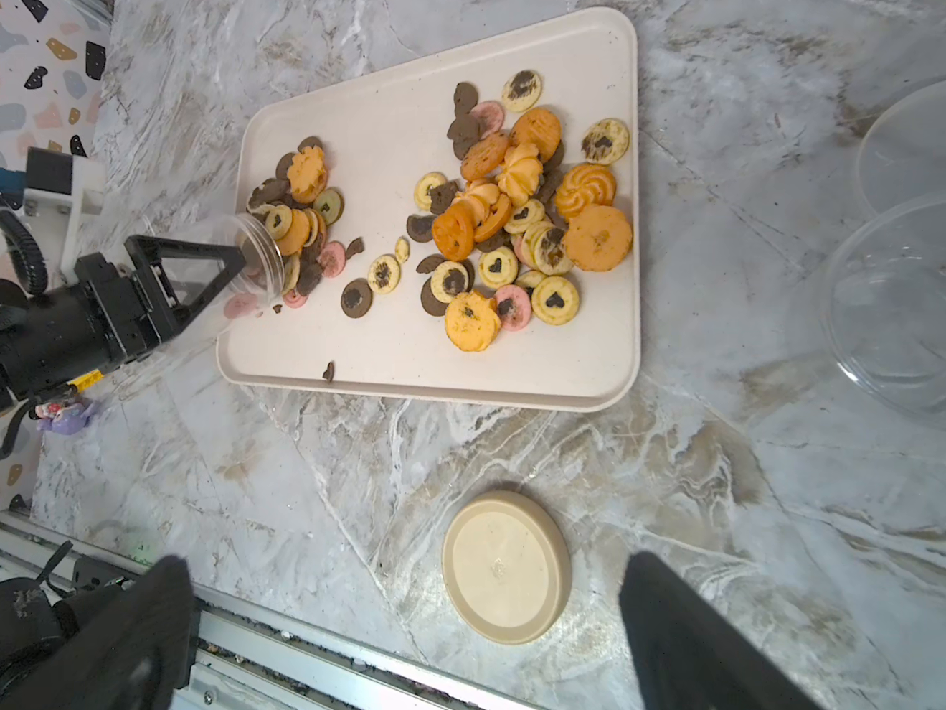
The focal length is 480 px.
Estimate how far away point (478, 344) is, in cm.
34.2
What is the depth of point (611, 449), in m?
0.305
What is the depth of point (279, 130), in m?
0.502
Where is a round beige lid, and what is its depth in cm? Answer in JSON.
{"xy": [506, 563], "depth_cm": 30.5}
